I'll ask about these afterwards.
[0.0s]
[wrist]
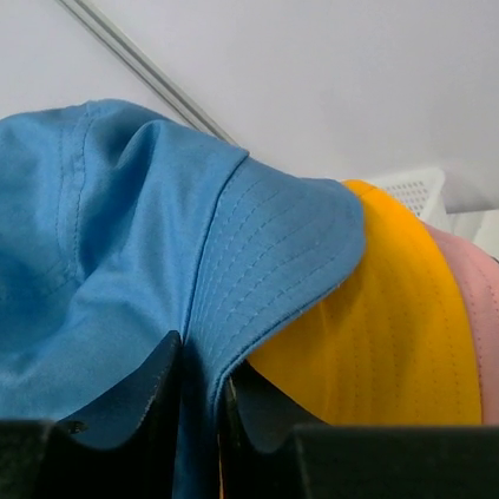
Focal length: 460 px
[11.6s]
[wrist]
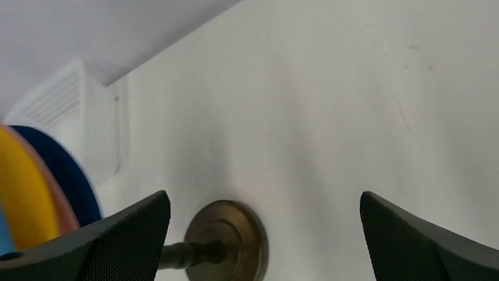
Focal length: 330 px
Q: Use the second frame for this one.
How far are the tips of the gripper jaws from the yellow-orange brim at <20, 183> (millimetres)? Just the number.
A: 155
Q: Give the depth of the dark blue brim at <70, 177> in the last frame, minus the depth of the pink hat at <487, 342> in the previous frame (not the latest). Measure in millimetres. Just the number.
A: 69
